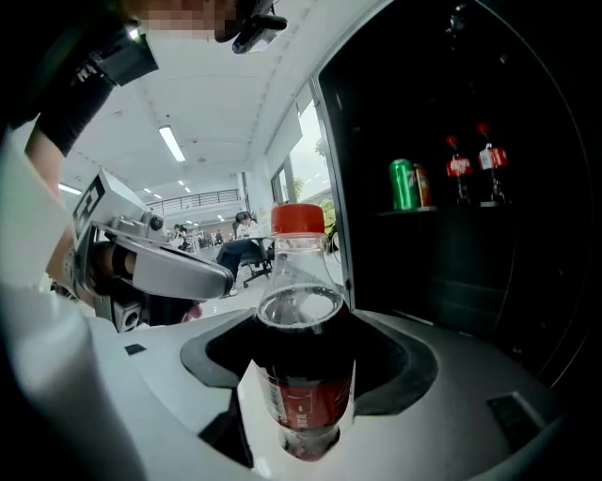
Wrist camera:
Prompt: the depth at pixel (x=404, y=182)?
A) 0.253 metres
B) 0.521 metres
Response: A) 0.253 metres

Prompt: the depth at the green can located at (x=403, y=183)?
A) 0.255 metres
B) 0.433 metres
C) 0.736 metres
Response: A) 0.255 metres

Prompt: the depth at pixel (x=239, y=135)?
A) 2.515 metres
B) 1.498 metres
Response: A) 2.515 metres

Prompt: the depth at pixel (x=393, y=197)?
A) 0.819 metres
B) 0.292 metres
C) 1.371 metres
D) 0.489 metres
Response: B) 0.292 metres

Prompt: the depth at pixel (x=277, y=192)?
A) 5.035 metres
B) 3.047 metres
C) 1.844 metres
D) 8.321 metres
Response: B) 3.047 metres

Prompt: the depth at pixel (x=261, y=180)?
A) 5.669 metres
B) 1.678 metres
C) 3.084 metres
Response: C) 3.084 metres

